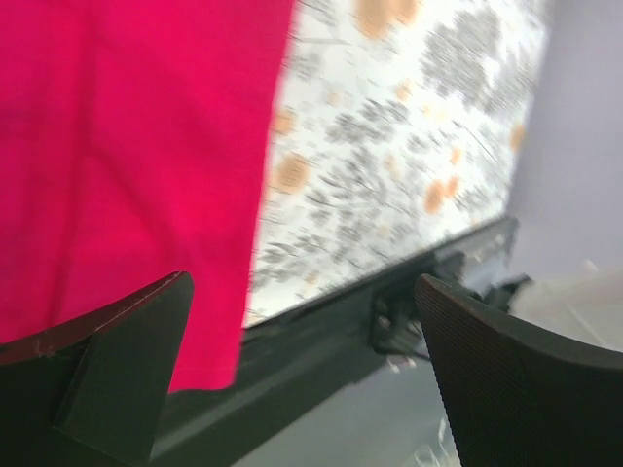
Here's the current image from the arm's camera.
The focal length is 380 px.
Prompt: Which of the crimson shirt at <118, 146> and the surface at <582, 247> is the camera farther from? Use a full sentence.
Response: Of the crimson shirt at <118, 146> and the surface at <582, 247>, the camera is farther from the surface at <582, 247>.

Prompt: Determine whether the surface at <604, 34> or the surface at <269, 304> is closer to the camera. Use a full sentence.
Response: Out of the surface at <604, 34> and the surface at <269, 304>, closest to the camera is the surface at <269, 304>.

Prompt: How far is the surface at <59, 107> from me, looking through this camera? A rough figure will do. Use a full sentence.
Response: The surface at <59, 107> is at a depth of 17 centimetres.

